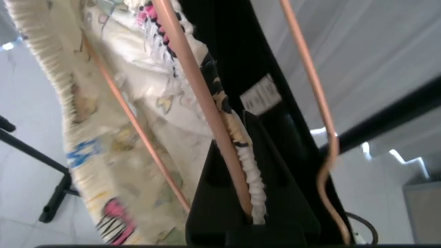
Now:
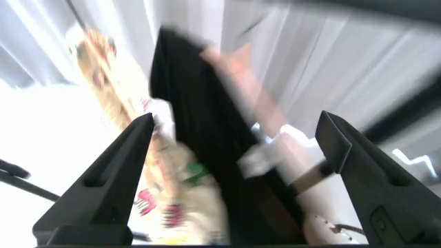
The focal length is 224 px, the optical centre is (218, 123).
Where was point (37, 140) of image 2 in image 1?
[25, 98]
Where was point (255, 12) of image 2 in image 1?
out of view
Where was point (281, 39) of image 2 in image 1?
[299, 11]
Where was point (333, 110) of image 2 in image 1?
[340, 96]
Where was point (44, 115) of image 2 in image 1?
[33, 72]
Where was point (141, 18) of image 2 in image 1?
out of view
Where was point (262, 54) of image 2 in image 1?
[275, 27]
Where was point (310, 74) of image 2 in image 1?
[323, 54]
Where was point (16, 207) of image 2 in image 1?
out of view
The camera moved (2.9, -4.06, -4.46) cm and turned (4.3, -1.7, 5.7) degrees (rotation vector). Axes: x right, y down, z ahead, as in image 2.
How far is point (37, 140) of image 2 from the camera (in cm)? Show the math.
Match in image 1: (25, 98)
Lens distortion: small
Corrected for the turn = (25, 98) rotated by (-4.3, 1.7, -5.7) degrees = (36, 134)
Parallax in y = 134 - 140 = -6 px, too small to triangulate
Depth ≈ 119.0 cm
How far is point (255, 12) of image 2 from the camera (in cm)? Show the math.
Match in image 1: out of view, so can't triangulate
Depth ≈ 72.7 cm
